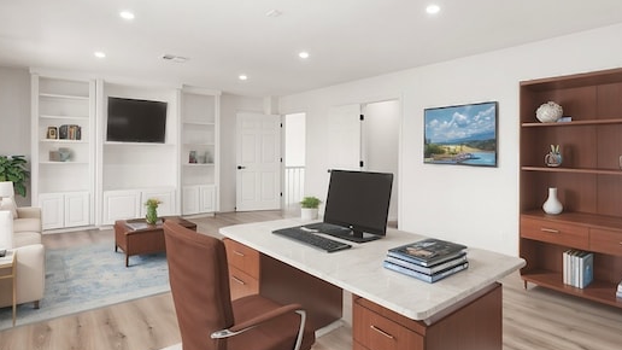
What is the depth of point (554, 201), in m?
3.578
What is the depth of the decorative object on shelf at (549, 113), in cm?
354.7
